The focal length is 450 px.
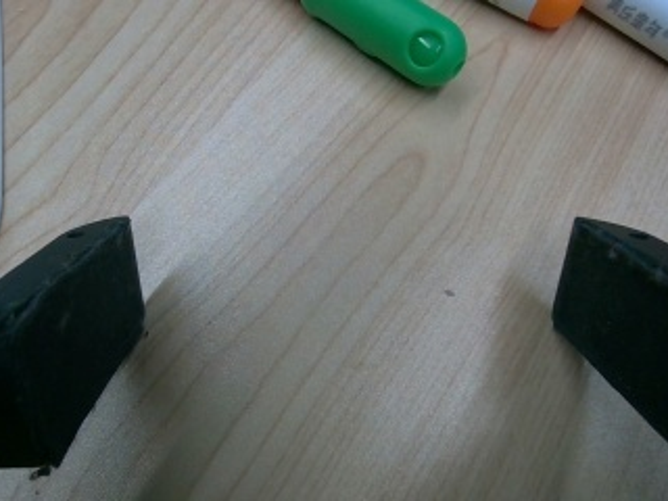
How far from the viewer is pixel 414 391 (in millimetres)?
92

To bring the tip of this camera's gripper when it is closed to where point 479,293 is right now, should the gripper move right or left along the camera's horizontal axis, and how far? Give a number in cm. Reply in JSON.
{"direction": "right", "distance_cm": 2.6}

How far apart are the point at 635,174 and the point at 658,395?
69mm

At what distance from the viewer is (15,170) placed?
10.8 cm

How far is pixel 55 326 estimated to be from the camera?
0.058 m

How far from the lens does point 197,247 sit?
10.2 centimetres

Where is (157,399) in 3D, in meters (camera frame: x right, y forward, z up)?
(-0.035, 0.089, -0.030)

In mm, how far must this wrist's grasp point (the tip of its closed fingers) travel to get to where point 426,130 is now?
38

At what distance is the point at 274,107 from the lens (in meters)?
0.118

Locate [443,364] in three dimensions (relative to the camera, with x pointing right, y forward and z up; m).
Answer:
(0.022, 0.094, -0.023)

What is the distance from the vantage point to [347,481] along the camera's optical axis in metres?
0.084

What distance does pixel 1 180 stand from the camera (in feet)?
0.347

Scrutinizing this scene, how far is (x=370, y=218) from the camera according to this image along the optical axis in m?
0.106

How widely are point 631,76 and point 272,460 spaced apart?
0.135 metres

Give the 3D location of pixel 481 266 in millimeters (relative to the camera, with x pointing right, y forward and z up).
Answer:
(33, 103, -4)

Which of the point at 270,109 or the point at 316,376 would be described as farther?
the point at 270,109

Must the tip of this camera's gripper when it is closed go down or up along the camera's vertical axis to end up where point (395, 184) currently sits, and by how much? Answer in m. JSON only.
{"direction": "up", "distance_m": 0.018}

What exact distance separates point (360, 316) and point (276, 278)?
0.020 meters

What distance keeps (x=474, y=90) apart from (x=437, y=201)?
1.44 inches

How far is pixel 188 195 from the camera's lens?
0.351 feet

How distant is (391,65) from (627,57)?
0.223 ft

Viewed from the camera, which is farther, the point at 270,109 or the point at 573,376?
the point at 270,109

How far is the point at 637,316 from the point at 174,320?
0.274ft

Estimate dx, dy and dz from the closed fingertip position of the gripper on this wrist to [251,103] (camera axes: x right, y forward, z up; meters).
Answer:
(-0.027, 0.006, 0.041)
